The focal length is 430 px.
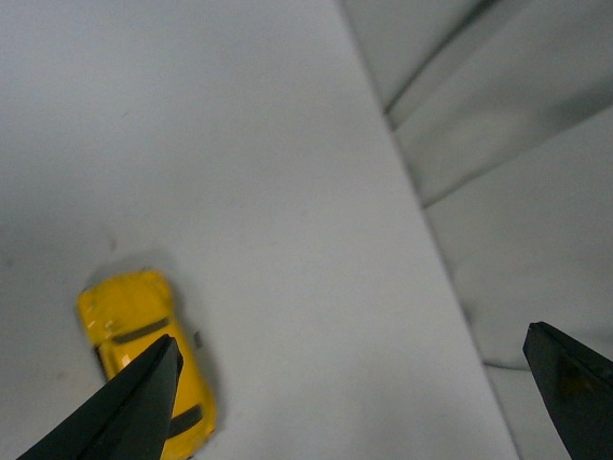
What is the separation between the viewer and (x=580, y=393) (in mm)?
84

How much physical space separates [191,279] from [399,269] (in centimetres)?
17.0

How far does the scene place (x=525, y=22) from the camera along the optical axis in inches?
10.13

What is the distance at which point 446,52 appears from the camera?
1.109 ft

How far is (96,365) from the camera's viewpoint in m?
0.234

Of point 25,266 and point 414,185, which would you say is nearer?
point 25,266

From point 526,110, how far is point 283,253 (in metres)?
0.188

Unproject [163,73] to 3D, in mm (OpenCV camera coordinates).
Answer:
(-108, -117, 324)

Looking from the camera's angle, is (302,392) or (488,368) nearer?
(302,392)

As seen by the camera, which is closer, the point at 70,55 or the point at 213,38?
the point at 70,55

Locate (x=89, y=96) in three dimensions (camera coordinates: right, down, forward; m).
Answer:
(-0.148, -0.091, 0.291)

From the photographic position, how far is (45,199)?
256 mm

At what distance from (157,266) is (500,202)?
234mm

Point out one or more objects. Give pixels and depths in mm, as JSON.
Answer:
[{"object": "yellow beetle toy", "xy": [139, 306], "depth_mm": 222}]

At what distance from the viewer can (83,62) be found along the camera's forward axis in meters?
0.299

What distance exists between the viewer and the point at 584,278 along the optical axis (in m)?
0.256

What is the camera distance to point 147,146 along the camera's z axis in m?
0.297

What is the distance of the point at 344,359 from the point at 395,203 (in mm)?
146
